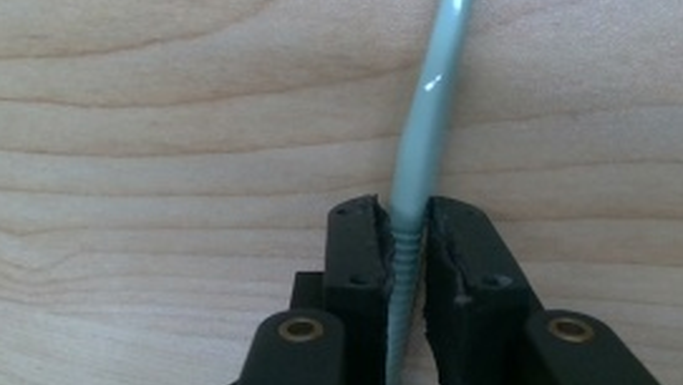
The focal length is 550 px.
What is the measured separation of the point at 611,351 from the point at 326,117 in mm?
68

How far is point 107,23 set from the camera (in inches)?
4.43

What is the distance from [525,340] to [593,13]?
65mm

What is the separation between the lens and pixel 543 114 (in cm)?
10.6

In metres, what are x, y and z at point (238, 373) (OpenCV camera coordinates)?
(-0.024, 0.042, 0.127)

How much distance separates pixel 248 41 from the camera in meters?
0.110

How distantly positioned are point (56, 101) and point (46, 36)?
13 mm

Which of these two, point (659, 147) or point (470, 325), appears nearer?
point (470, 325)

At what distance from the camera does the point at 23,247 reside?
0.127m

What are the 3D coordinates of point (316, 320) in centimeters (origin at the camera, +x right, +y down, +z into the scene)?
(-0.3, 1.7, 7.0)

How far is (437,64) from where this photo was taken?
0.343 ft

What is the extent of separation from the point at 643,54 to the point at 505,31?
2.6 cm

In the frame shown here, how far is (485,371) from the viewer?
73mm

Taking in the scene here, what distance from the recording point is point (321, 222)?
11.6cm

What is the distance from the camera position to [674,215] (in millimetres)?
107

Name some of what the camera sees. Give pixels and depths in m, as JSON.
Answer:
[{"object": "pale blue-grey handle", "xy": [444, 64], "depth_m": 0.104}]

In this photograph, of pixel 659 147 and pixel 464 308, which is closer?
pixel 464 308

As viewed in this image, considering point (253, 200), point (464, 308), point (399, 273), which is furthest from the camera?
point (253, 200)
